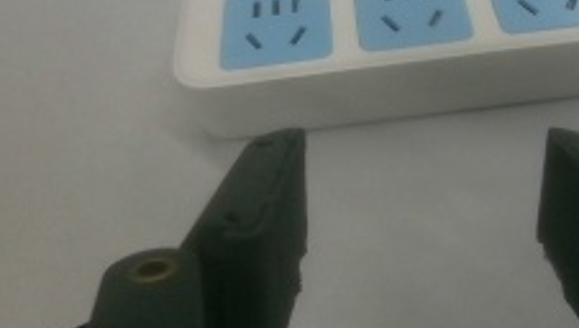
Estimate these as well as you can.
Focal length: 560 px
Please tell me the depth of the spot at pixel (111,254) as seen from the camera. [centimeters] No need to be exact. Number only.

18

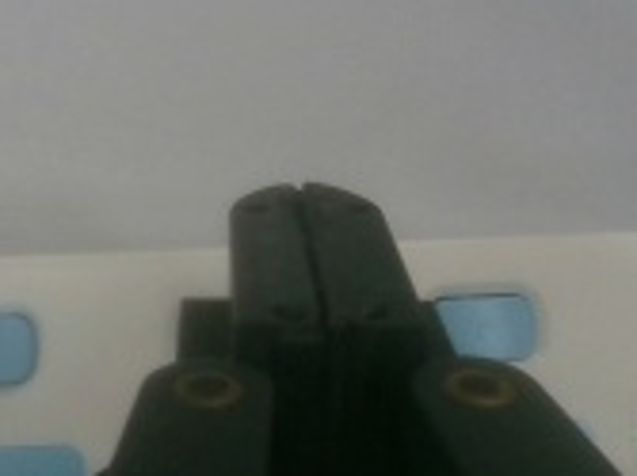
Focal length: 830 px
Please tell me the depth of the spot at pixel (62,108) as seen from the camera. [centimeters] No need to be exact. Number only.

17

